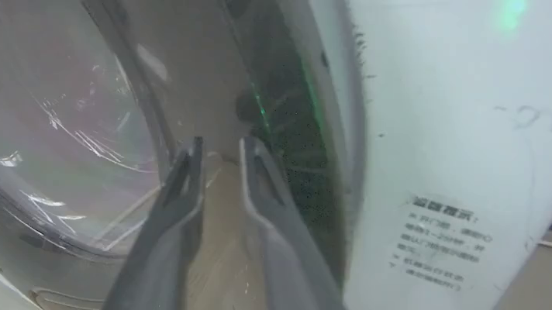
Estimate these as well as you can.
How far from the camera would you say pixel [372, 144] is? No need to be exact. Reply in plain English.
Estimated at 15 centimetres.
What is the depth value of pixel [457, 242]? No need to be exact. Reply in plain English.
The depth is 16 centimetres.
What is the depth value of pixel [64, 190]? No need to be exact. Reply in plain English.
32 centimetres or so.
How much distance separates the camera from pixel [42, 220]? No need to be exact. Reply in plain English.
Approximately 33 centimetres.
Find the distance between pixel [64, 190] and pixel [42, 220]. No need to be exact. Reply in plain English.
They're about 4 centimetres apart.
